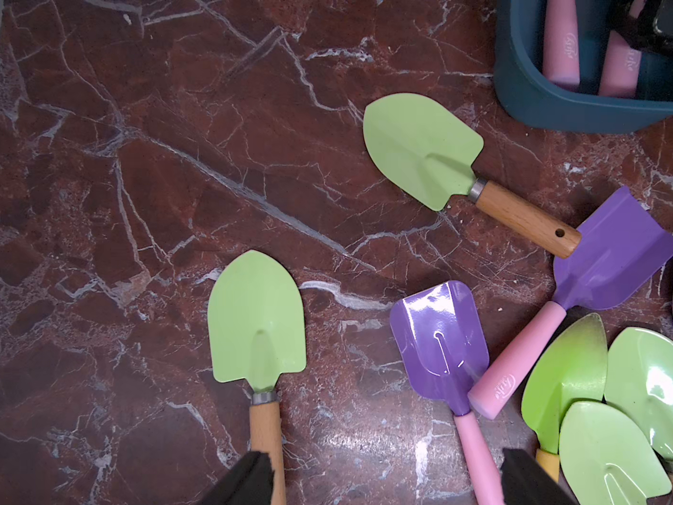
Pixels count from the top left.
sideways move to the wooden-handled green shovel at (256,322) ... left: 10.3 centimeters
the square-bladed purple shovel at (437,342) sideways correction ... right: 4.2 centimeters
the square-bladed purple shovel at (437,342) approach depth from fingertips ... 14.2 centimeters
